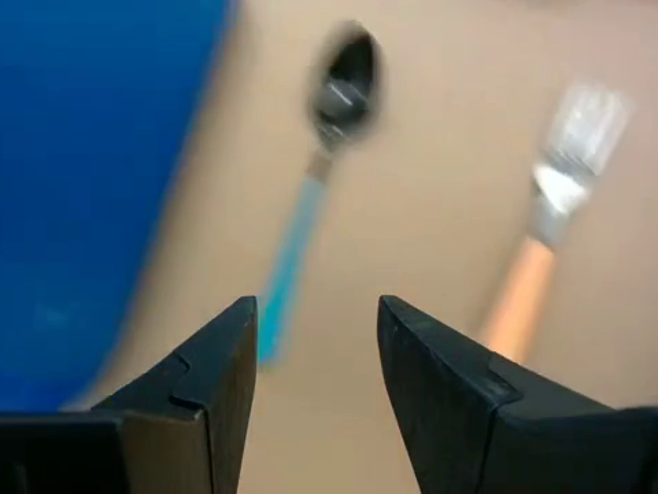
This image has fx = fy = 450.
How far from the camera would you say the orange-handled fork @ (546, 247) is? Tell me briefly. Measured from the camera, the orange-handled fork @ (546, 247) is 28.0 centimetres away.
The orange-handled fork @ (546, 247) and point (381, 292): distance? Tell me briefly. Measured in 3D, the distance from the orange-handled fork @ (546, 247) to point (381, 292) is 10.2 centimetres.
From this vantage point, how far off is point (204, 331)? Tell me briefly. Measured from the camera, point (204, 331) is 8.3 centimetres away.
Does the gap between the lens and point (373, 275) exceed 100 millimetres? Yes
